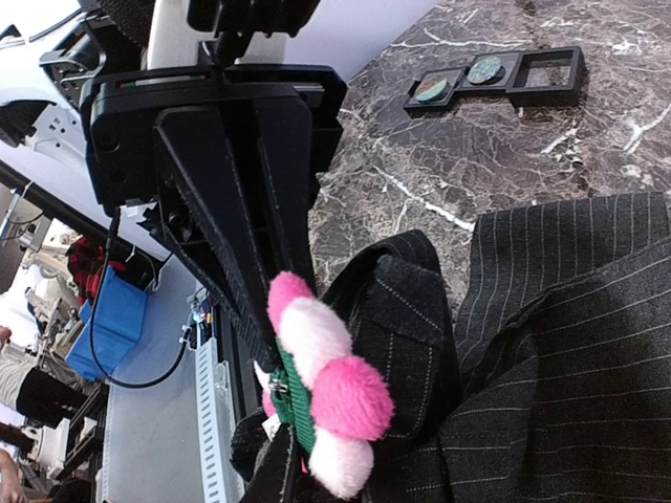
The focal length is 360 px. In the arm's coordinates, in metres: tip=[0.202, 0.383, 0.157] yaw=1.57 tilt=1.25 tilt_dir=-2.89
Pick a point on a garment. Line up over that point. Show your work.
Garment: pixel (553, 411)
Spot straight below the gripper: (327, 434)
Error right in the image ≈ 0.056 m
Error up in the image ≈ 0.010 m
Image right, in the arm's axes = (cos(yaw), sin(yaw)) = (cos(1.57), sin(1.57)) = (0.001, 1.000)
Image up, in the arm's axes = (-sin(yaw), cos(yaw)) = (-1.000, 0.001)
Move = error right × image right + error up × image up = 0.056 × (0.001, 1.000) + 0.010 × (-1.000, 0.001) = (-0.010, 0.056) m
Goal = tip + move = (0.202, 0.383) + (-0.010, 0.056) = (0.192, 0.439) m
Distance to move = √((-0.010)² + 0.056²) = 0.057 m
Lined up to begin with (within 0.02 m)? 0.057 ≥ 0.02, so no
